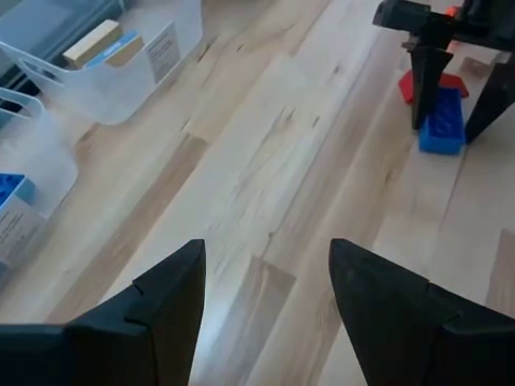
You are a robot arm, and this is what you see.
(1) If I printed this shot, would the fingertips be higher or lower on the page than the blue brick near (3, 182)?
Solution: lower
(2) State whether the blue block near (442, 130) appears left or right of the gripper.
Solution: right
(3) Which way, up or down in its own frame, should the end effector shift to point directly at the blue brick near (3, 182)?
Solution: down
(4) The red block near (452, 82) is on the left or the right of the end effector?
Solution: right
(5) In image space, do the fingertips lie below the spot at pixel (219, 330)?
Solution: no
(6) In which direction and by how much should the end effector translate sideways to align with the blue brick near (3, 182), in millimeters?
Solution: left 222
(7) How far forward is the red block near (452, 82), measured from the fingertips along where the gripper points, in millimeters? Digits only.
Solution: 276
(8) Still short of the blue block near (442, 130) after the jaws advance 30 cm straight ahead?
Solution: no
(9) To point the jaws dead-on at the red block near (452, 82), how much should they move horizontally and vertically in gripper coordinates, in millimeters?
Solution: right 212 and up 45
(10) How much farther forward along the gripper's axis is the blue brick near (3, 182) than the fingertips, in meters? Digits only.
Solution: 0.202
